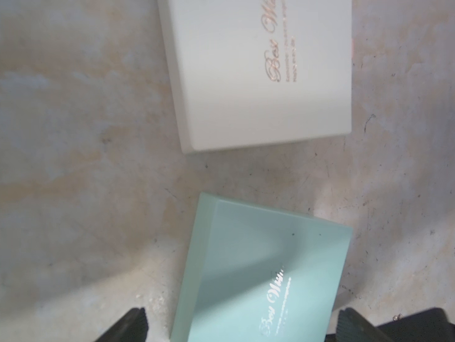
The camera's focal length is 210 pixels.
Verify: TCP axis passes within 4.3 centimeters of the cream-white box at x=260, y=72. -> no
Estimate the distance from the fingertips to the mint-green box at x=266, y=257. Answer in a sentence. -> The Euclidean distance from the gripper fingertips to the mint-green box at x=266, y=257 is 2.9 centimeters.
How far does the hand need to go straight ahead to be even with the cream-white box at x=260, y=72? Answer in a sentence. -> The gripper's remaining advance to be level with the cream-white box at x=260, y=72 is 4.4 centimeters.
